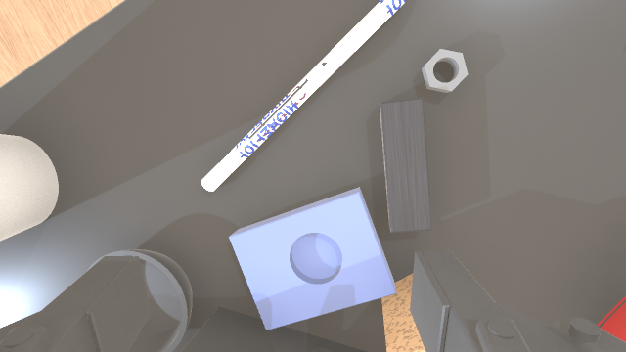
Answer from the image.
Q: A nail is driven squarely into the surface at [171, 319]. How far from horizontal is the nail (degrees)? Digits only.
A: 90
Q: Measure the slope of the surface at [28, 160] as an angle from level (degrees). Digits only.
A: 83
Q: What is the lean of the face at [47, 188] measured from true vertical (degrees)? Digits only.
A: 7
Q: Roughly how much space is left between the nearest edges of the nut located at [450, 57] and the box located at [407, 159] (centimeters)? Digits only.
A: 0.6
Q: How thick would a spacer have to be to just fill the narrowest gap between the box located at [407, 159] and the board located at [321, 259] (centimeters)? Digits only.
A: 0.7
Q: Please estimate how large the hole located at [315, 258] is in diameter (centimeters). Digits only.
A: 2.5
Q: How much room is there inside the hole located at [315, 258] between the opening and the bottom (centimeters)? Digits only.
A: 0.6
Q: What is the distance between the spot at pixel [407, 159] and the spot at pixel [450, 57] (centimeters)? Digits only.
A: 4.7
